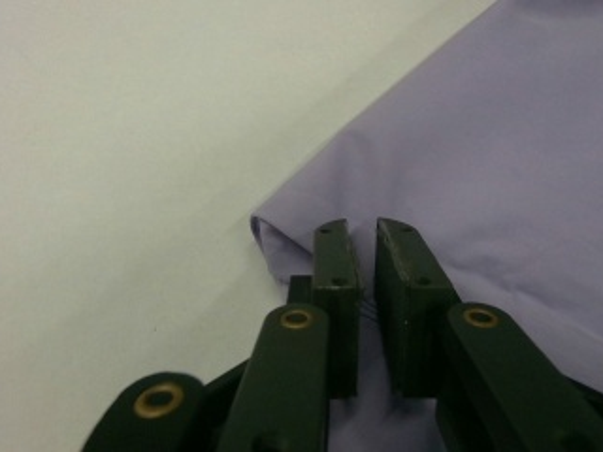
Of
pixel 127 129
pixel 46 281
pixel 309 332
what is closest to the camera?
pixel 309 332

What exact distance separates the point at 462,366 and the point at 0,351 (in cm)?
12.2

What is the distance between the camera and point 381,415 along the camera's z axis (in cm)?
8.4

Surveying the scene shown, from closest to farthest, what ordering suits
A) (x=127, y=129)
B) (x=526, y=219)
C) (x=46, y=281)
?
1. (x=526, y=219)
2. (x=46, y=281)
3. (x=127, y=129)

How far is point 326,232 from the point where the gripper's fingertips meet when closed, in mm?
22

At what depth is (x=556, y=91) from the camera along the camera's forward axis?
0.435 ft

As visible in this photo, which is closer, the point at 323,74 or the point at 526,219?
the point at 526,219

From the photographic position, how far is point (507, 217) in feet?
0.35

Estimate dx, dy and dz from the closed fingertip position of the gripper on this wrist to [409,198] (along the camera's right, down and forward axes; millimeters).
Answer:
(13, -15, 1)

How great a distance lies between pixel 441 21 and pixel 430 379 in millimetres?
153

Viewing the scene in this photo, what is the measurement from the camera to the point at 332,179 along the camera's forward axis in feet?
0.37

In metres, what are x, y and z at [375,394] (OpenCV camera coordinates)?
(0.016, 0.036, 0.085)

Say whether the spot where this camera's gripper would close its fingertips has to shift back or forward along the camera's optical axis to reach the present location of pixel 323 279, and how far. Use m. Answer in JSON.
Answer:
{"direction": "back", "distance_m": 0.036}

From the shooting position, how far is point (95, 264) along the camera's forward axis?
0.419ft

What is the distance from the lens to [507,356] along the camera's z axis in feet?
0.19

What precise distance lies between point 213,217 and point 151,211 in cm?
2.1

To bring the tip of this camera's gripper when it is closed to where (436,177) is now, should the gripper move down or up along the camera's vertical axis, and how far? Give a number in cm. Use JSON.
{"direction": "up", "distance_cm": 2.2}

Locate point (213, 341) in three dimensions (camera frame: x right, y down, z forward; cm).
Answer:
(-2.4, 3.2, 11.5)

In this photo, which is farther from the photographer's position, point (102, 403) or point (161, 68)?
point (161, 68)

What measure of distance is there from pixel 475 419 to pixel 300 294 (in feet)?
0.13

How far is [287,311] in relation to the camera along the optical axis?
0.236 feet

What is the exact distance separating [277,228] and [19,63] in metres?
0.14

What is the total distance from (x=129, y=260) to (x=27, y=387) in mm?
41

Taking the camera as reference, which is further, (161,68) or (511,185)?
(161,68)

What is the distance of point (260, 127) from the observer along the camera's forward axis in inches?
5.83

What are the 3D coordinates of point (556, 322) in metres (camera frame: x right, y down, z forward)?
(0.060, 0.023, 0.091)

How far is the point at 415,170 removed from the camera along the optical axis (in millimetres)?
119
